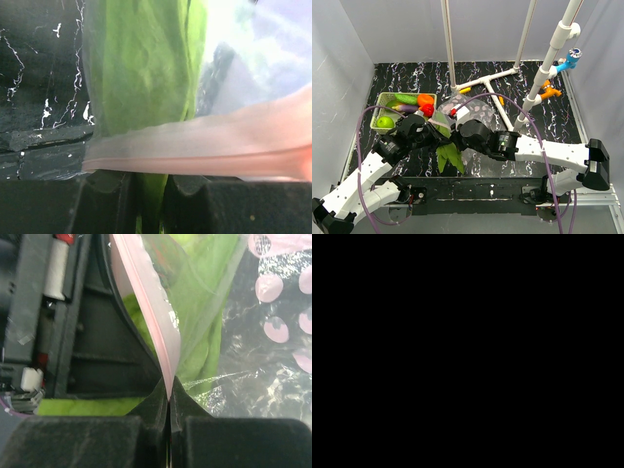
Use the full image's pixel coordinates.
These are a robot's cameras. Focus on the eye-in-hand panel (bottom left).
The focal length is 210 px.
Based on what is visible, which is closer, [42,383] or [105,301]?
[42,383]

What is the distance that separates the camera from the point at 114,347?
134 mm

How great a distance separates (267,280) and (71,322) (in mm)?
334

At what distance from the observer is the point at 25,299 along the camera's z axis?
9.4cm

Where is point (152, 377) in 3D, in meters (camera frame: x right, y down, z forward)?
(-0.002, 0.019, 0.152)

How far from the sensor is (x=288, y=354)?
1.054ft

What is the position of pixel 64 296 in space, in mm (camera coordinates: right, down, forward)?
(-44, -26, 105)

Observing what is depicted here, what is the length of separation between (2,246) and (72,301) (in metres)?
0.037

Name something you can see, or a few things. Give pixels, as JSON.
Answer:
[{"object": "zipper", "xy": [147, 307]}]

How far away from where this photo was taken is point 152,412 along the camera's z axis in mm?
85

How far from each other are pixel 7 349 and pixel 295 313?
37.7 centimetres

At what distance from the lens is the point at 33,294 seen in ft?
0.313

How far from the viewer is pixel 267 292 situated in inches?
13.11

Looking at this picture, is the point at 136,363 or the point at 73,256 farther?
the point at 136,363

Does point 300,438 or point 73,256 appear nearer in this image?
point 300,438

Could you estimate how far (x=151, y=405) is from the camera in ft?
0.309

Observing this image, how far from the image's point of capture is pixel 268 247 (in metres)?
0.334

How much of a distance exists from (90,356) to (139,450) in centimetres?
8.7
